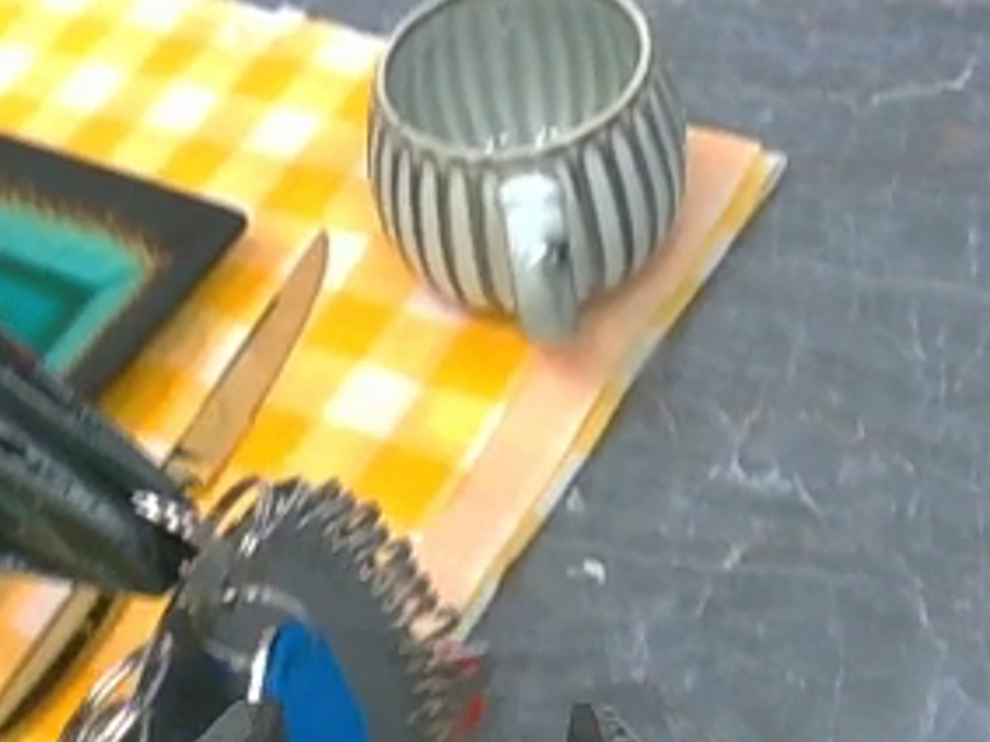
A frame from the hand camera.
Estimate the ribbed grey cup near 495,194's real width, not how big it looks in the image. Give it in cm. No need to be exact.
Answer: Probably around 11 centimetres.
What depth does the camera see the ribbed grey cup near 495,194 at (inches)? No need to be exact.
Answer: Close to 16 inches.
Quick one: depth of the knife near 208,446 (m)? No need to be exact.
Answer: It's about 0.44 metres away.
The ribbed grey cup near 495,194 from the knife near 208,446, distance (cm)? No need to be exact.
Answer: Estimated: 12 centimetres.
